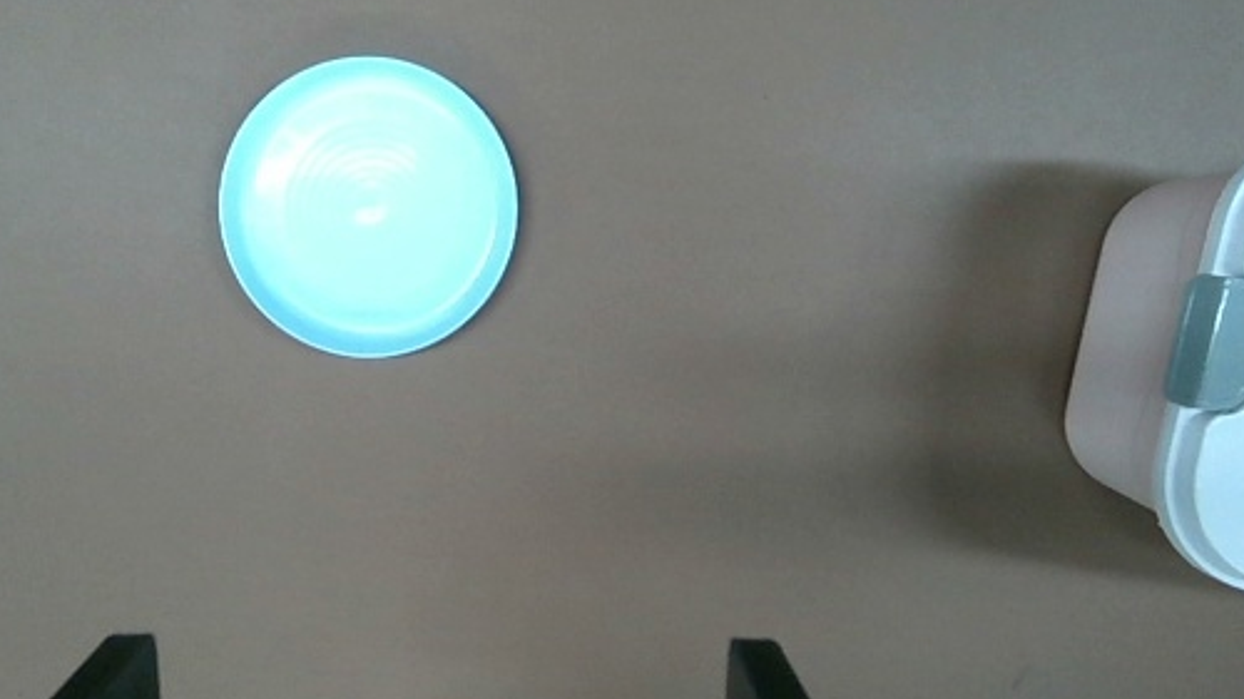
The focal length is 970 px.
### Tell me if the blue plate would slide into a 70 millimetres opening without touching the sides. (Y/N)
N

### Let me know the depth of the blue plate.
The depth is 607 millimetres.

